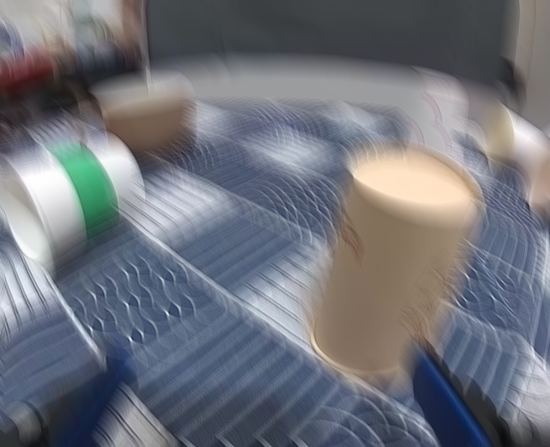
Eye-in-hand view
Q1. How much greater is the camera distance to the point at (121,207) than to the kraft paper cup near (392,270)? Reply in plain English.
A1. My estimate is 4.8 in.

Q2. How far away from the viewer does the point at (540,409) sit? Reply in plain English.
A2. Estimated at 4.6 in.

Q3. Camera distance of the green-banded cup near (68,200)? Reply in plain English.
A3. Close to 7.1 in.

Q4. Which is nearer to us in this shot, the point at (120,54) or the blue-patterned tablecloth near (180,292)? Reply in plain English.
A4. Going with the blue-patterned tablecloth near (180,292).

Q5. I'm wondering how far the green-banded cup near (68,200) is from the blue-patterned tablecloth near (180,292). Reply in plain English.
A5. About 3.5 in.

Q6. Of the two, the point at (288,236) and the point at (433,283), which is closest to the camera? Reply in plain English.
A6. The nearer one is the point at (433,283).

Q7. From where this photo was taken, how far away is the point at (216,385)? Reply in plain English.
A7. About 5.4 in.

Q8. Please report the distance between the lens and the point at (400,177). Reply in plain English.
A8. Maybe 4.7 in.

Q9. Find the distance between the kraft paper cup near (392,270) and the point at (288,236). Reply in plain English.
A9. Somewhere around 4.9 in.

